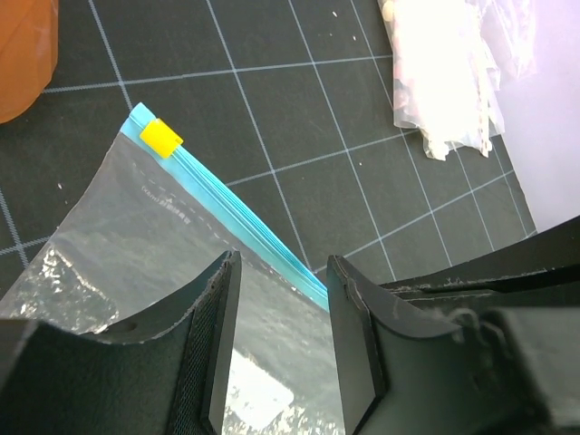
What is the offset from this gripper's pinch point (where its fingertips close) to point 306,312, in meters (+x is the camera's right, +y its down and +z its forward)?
(0.018, 0.070, 0.187)

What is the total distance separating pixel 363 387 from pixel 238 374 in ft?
0.79

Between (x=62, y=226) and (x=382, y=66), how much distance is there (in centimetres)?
41.4

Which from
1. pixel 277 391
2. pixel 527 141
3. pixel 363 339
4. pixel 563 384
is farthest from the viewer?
pixel 527 141

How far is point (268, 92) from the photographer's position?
0.37 m

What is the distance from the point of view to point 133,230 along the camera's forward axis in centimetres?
27.5

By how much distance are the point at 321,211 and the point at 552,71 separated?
0.48m

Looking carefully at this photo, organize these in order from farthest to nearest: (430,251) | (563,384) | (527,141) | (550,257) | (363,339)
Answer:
(527,141) → (430,251) → (550,257) → (363,339) → (563,384)

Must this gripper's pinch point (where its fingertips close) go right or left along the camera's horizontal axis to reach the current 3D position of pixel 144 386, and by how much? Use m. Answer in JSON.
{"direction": "left", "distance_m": 0.020}

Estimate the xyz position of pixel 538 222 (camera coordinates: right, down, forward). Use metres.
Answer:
(0.437, 0.005, 0.621)

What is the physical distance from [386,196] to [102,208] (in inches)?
11.92

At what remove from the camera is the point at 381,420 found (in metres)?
0.07

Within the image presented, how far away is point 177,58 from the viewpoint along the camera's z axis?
32.3 cm

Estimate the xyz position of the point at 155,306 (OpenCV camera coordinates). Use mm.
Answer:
(-34, 22, 90)

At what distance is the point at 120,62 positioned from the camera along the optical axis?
296 mm

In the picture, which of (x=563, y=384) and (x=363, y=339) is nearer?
(x=563, y=384)

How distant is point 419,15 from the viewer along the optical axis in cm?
49.7

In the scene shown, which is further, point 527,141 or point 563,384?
point 527,141

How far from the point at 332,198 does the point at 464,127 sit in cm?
26.7

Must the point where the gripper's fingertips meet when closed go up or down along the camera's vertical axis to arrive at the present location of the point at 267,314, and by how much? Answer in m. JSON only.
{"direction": "down", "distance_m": 0.067}

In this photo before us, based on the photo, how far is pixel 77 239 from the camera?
0.838 feet

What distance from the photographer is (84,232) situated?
259mm

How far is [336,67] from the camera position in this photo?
0.42 metres

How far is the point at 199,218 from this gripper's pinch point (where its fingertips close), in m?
0.17

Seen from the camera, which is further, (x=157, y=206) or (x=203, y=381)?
(x=157, y=206)

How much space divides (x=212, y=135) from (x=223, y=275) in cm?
23.5

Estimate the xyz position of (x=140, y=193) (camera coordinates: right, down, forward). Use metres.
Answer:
(-0.120, -0.021, 0.283)
